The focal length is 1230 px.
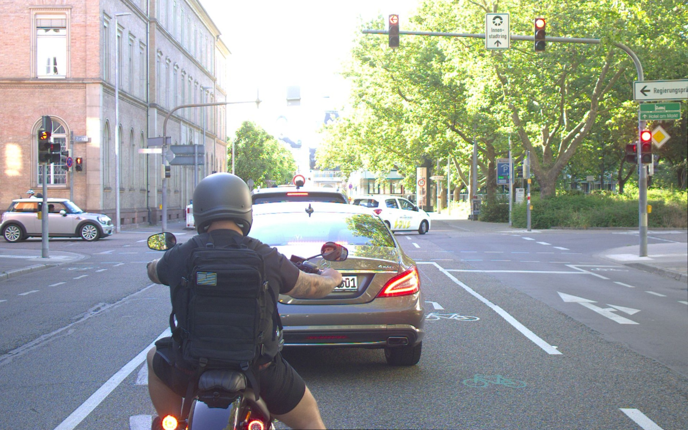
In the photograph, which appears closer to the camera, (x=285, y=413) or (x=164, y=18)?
(x=285, y=413)

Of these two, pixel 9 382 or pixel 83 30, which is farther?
pixel 83 30

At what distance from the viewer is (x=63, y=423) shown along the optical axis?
827cm

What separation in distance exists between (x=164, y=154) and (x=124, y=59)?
9941mm

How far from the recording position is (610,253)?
32754 mm

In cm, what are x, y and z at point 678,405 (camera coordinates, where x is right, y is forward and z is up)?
(248, 904, -143)

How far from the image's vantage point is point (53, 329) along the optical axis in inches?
568

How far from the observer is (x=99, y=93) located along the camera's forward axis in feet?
158

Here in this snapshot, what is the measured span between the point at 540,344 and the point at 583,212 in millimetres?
41869

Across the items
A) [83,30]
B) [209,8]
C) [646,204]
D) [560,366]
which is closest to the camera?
[560,366]

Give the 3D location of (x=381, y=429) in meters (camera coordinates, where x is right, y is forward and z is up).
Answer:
(0.26, 8.02, -1.42)

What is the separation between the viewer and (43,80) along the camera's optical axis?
48.2m

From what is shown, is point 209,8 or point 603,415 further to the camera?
point 209,8

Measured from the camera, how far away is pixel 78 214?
131 feet

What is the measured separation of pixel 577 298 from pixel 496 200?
53962 millimetres

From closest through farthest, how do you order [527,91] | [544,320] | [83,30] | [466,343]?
1. [466,343]
2. [544,320]
3. [83,30]
4. [527,91]

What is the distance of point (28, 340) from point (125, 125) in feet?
128

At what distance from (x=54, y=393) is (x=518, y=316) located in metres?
7.39

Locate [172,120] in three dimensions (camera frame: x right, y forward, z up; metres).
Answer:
(-8.74, 63.63, 4.65)

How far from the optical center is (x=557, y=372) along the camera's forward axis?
10567 mm

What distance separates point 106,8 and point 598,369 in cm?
4016

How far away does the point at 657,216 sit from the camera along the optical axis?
50.4m

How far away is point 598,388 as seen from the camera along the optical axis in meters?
9.77
